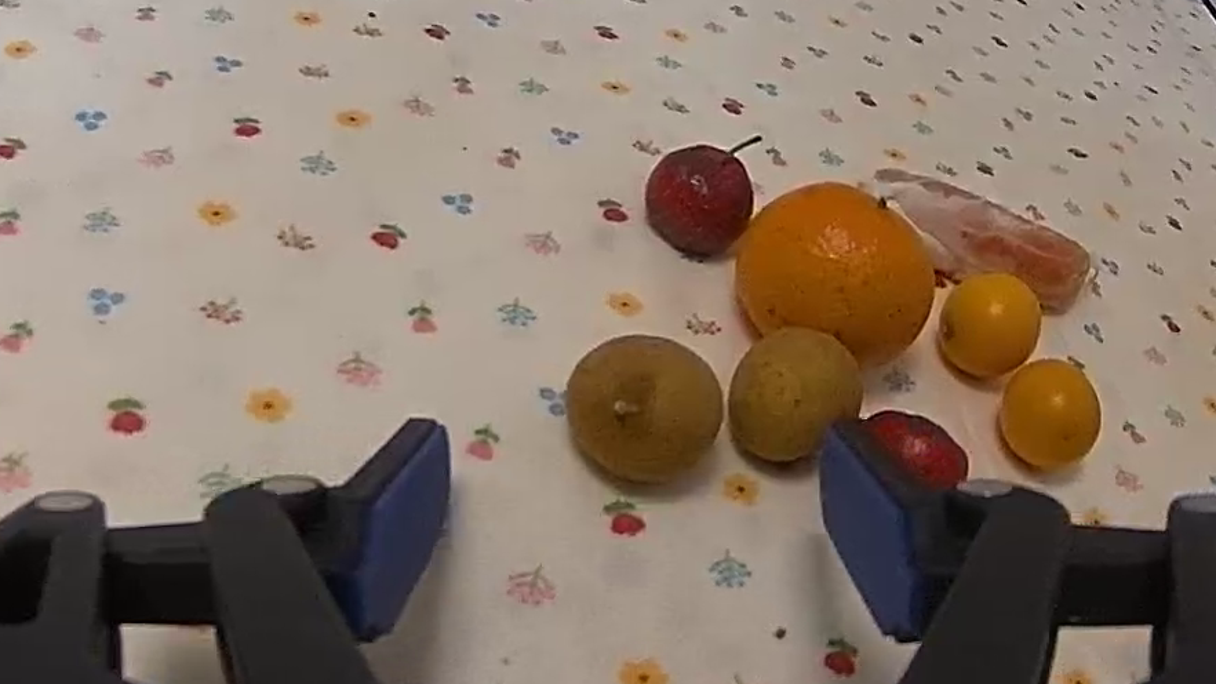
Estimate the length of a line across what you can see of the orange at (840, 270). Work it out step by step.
Real span ≈ 4.3 cm
Endpoints: (740, 240), (932, 298)
Span in the image = √((932 - 740)² + (298 - 240)²) = 201 px
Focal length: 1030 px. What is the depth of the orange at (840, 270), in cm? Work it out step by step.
Distance from the camera = focal length · real span / span in the image = 1030 · 4.3 / 201 = 22.0 cm
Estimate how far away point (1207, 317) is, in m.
0.29
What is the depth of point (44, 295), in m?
0.17
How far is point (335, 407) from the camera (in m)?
0.17
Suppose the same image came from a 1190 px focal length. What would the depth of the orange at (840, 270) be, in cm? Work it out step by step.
Distance from the camera = focal length · real span / span in the image = 1190 · 4.3 / 201 = 25.5 cm
